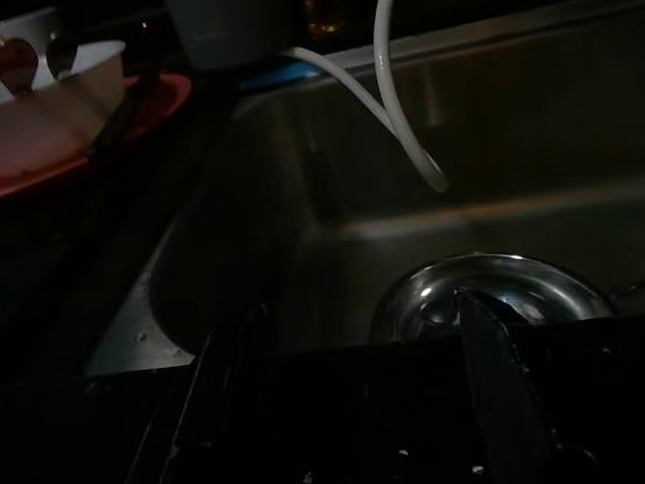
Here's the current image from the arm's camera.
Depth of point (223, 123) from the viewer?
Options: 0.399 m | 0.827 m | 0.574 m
0.399 m
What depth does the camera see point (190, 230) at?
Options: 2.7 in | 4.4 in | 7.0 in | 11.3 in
11.3 in
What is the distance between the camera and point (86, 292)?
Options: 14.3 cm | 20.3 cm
20.3 cm
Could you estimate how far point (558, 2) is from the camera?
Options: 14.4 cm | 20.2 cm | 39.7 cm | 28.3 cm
39.7 cm
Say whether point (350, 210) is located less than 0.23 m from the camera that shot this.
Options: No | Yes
No
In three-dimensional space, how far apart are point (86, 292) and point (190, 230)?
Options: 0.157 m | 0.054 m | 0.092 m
0.092 m
